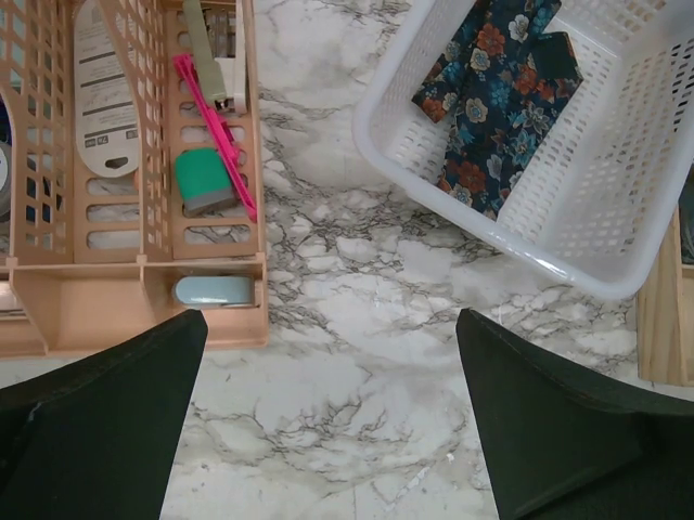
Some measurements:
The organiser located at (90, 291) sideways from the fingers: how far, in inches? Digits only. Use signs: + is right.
-7.9
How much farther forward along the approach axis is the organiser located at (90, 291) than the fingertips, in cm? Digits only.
11.9
